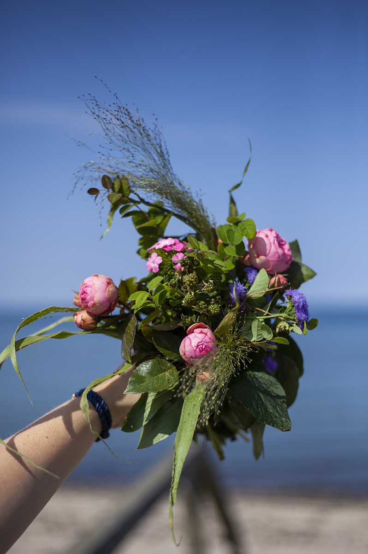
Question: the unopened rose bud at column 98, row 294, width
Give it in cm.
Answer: The unopened rose bud at column 98, row 294: about 4.4 cm.

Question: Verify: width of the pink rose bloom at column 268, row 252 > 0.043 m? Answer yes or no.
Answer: yes

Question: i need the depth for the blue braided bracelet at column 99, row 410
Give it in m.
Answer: Looks like 0.542 m.

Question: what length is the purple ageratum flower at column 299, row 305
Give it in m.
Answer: Roughly 0.046 m.

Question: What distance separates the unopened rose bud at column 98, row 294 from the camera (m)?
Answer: The camera is 0.494 m from the unopened rose bud at column 98, row 294.

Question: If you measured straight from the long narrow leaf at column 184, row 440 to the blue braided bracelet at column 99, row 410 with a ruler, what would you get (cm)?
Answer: Somewhere around 15.5 cm.

